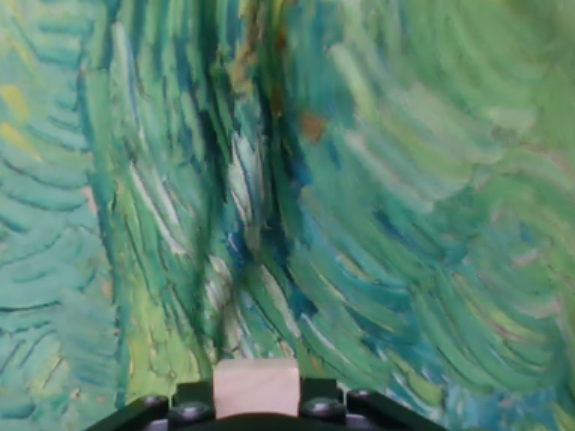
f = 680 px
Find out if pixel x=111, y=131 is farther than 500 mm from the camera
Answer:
No
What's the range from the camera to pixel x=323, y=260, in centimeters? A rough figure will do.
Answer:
About 28 cm
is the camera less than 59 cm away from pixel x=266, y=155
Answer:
Yes
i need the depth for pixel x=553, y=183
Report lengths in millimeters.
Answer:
About 294 mm
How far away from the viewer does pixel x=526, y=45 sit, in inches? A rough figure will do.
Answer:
About 12 in
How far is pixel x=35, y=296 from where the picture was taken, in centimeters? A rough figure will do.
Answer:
About 27 cm
